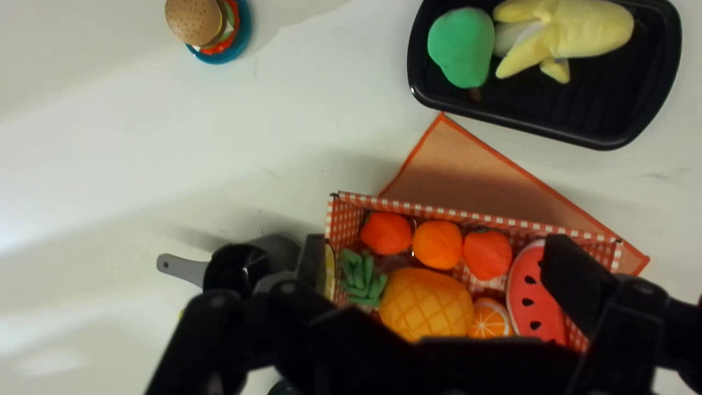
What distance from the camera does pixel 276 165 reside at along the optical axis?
1.699ft

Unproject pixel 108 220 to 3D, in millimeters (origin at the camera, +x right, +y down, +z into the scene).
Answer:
(-356, 32, 586)

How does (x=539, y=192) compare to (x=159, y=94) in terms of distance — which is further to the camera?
(x=159, y=94)

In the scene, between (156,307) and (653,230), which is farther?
(156,307)

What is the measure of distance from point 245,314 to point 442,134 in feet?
1.293

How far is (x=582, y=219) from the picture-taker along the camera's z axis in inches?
17.50

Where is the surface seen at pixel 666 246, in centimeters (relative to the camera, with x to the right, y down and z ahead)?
(33.6, 5.0, 43.2)

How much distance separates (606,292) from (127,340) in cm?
66.8

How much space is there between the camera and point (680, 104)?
413mm

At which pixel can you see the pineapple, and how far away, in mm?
(425, 304), 404 mm

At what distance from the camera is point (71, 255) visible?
2.000 feet

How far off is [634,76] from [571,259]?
0.377 metres

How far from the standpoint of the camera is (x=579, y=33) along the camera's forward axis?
37.8 centimetres

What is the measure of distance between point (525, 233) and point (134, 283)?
538 mm

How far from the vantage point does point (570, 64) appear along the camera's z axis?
0.425m

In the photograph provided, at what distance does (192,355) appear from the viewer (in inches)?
3.51

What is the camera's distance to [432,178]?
475 millimetres

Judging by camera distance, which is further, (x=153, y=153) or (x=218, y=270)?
(x=153, y=153)
